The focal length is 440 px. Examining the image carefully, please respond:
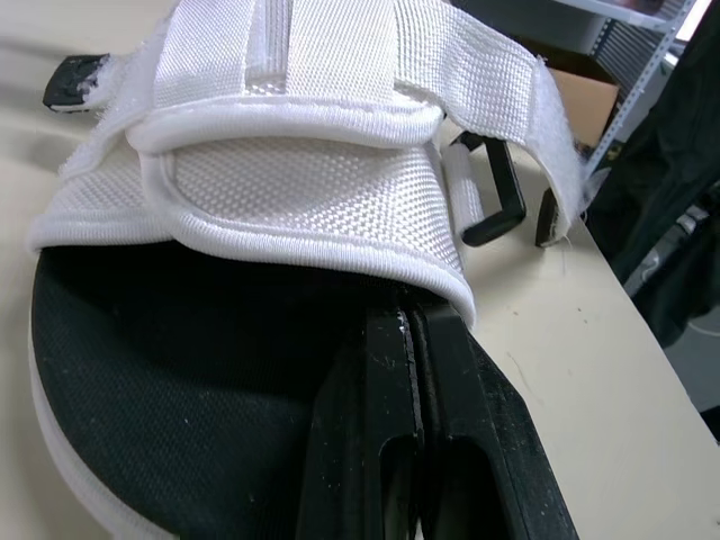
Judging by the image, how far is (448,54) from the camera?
10.1 centimetres

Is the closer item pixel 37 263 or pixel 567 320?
pixel 37 263

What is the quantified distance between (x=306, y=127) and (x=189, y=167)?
23 millimetres

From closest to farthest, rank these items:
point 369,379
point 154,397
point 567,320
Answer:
1. point 369,379
2. point 154,397
3. point 567,320

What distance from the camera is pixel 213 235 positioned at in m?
0.076

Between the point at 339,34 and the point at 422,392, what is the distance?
7.1cm

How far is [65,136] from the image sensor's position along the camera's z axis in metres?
0.151

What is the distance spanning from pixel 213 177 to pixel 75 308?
4.4 cm

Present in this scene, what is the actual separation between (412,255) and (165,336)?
5.4cm

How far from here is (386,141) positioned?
0.085 metres

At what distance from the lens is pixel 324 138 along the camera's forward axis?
0.083 m

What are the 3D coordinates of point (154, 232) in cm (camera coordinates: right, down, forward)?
(-4.0, -0.7, 8.6)

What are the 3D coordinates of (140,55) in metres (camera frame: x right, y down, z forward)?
(-0.048, -0.046, 0.094)

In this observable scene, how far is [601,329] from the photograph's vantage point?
14.5 centimetres

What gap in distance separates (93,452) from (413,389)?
0.057m

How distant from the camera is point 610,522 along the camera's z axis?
9.6 cm

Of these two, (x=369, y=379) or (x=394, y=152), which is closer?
(x=369, y=379)

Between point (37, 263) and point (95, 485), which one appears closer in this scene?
point (95, 485)

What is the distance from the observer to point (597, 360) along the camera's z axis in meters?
0.134

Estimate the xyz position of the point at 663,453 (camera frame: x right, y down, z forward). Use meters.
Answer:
(0.078, 0.048, 0.113)

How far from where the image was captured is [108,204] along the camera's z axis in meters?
0.092

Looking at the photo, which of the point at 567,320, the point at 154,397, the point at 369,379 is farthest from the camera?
the point at 567,320

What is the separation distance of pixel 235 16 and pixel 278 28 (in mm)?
11
